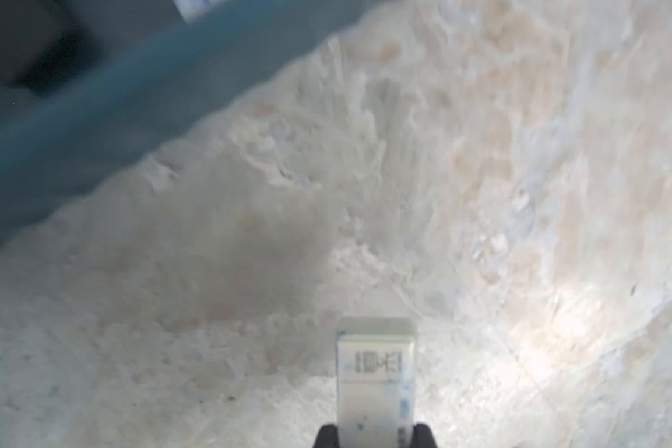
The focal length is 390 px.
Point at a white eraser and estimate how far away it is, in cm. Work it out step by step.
Position in the image: (373, 341)
Opposite edges: (338, 420), (413, 420)
Size in pixels = 413 - 338 = 75 px
Actual size ≈ 1.6 cm
Depth = focal length × actual size / size in pixels = 390 × 1.6 / 75 = 8.3 cm
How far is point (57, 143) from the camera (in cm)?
6.3
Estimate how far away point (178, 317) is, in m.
0.129
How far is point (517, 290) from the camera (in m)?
0.140
